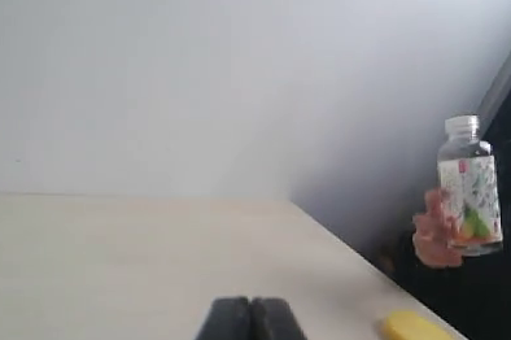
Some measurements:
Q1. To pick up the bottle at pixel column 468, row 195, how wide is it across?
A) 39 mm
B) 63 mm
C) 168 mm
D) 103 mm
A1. B

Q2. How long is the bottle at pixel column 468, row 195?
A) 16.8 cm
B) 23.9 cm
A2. A

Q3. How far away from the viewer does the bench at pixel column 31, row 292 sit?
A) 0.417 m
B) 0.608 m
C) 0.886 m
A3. B

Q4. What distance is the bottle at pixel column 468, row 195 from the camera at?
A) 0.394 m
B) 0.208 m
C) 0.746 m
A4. C

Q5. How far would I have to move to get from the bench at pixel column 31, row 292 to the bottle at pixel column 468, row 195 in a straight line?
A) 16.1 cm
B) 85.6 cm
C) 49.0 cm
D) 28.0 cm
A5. C

